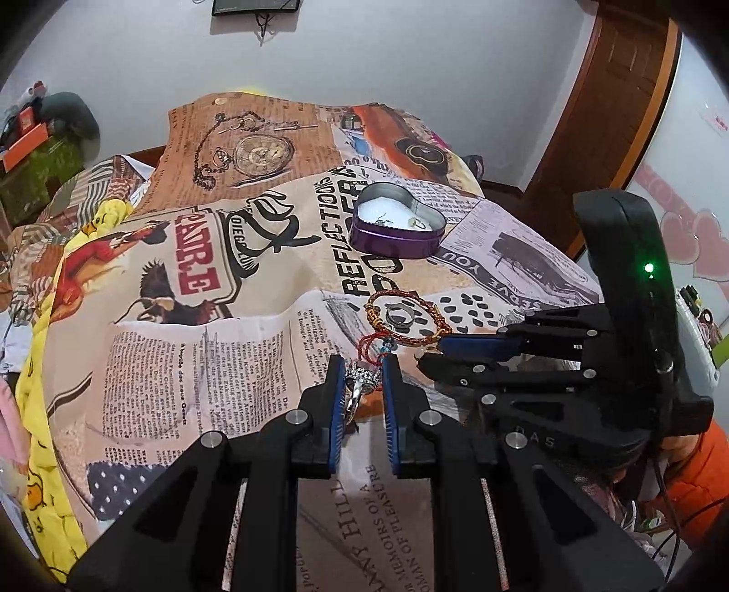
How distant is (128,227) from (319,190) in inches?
11.59

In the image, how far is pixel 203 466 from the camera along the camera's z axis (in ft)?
0.172

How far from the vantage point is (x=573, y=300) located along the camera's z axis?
0.253 m

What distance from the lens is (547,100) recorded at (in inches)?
52.46

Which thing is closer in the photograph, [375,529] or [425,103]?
[375,529]

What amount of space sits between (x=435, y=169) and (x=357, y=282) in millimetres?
562

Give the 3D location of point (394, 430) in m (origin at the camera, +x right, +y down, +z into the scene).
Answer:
(0.009, 0.040, 0.076)

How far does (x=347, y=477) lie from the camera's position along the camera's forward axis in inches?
4.64

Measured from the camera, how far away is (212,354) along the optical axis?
16.6 centimetres

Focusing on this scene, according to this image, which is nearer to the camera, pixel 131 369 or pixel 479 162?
pixel 131 369

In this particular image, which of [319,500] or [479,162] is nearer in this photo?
[319,500]

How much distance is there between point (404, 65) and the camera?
1.086m

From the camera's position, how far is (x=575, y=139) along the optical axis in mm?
1312

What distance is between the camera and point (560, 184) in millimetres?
1547

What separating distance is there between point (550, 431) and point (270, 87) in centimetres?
150.0

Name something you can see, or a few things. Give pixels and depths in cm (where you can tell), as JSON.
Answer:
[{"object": "wooden door", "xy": [606, 114]}, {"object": "silver jewelled ring", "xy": [358, 385]}, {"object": "newspaper-print cloth", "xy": [182, 364], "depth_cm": 15.4}]

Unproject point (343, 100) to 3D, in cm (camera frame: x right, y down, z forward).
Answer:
(-11.3, -99.0, 119.3)

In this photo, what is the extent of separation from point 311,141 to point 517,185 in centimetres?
208.9
